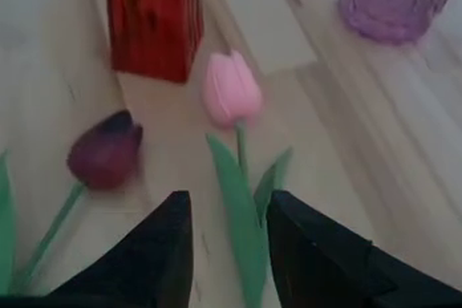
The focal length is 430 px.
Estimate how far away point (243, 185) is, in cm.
24.5
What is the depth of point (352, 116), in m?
0.27
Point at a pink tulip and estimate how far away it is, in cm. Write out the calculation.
Pixel: (231, 89)
Endpoints: (212, 55), (242, 119)
Size in the image = √((242 − 212)² + (119 − 55)²) = 71 px
True size ≈ 4.2 cm
Distance from the camera = focal length × true size ÷ size in the image = 430 × 4.2 ÷ 71 = 25.4 cm
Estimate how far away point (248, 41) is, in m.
0.30
